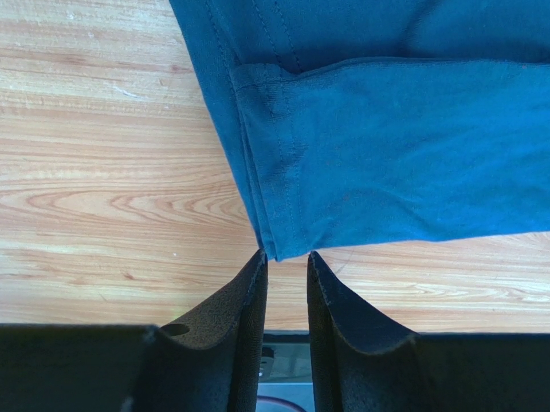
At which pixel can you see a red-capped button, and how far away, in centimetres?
I can't see the red-capped button here.

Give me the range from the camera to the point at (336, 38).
13.4 cm

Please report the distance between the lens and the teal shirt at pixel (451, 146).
16.6 cm

